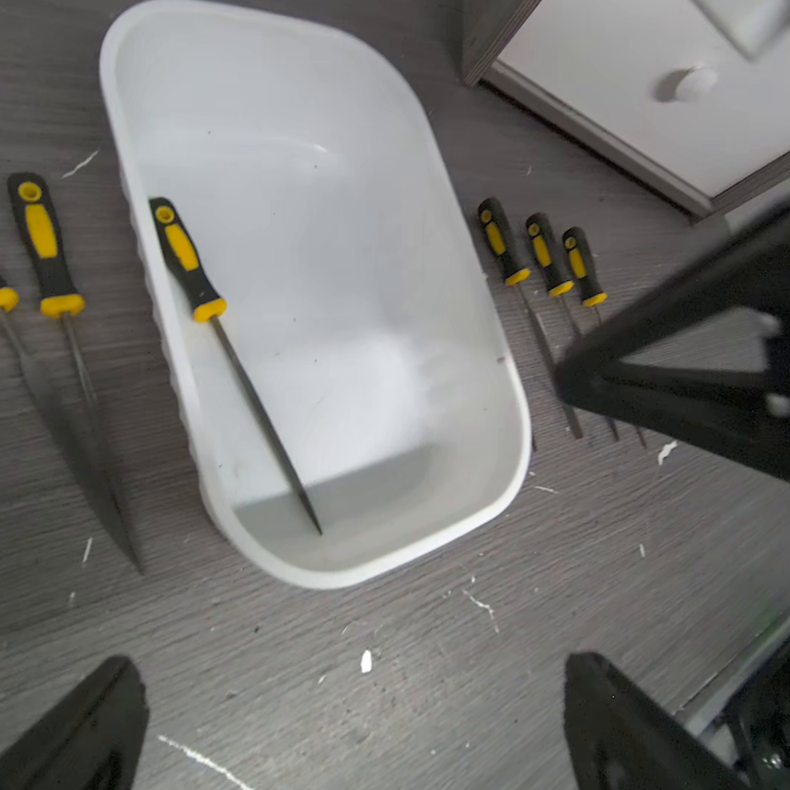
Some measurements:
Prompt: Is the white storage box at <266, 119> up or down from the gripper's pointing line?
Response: Up

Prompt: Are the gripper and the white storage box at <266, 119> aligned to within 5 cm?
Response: No

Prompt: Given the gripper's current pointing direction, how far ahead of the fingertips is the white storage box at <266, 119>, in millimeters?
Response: 256 mm

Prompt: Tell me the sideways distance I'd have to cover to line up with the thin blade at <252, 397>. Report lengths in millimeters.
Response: 45 mm left

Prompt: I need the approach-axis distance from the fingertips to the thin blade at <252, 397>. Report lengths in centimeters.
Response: 15.4 cm

